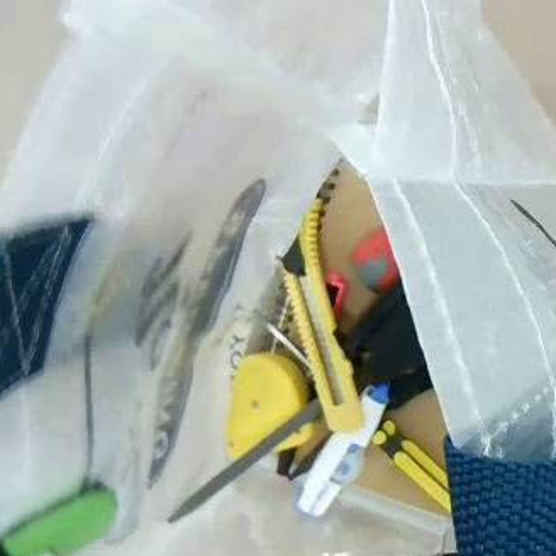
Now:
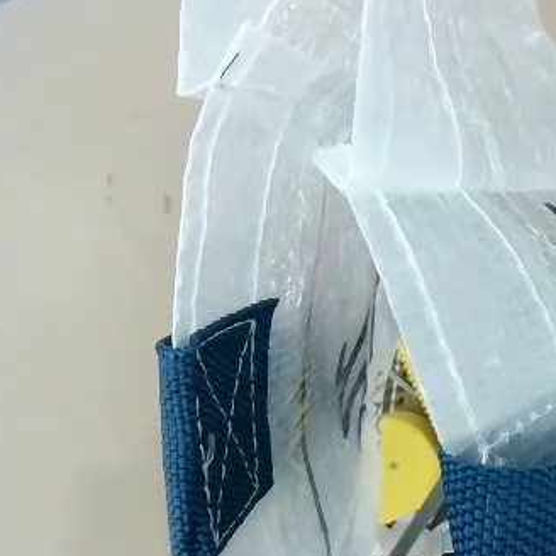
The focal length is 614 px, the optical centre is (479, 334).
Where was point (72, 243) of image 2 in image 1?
[10, 134]
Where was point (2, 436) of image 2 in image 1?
out of view
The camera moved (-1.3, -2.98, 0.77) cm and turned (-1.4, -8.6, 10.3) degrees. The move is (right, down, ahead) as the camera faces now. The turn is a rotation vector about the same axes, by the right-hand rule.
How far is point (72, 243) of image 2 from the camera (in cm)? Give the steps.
Match in image 1: (10, 134)
Lens distortion: too large to triangulate
Depth ~ 38.4 cm
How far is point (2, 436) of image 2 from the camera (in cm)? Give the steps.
Match in image 1: out of view, so can't triangulate
Depth ~ 43.8 cm
